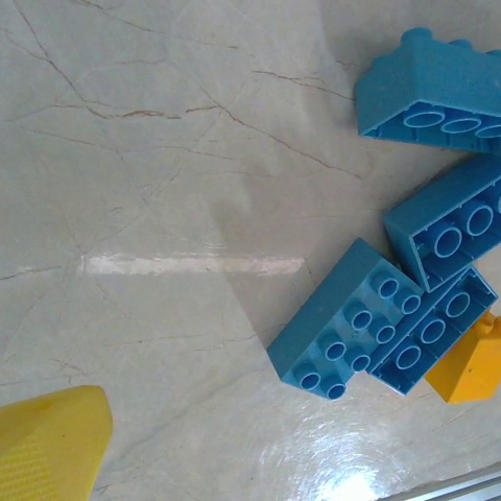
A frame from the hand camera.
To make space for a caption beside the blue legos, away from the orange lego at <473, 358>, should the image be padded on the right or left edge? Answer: left
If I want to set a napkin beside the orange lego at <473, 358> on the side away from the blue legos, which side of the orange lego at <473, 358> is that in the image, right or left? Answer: right
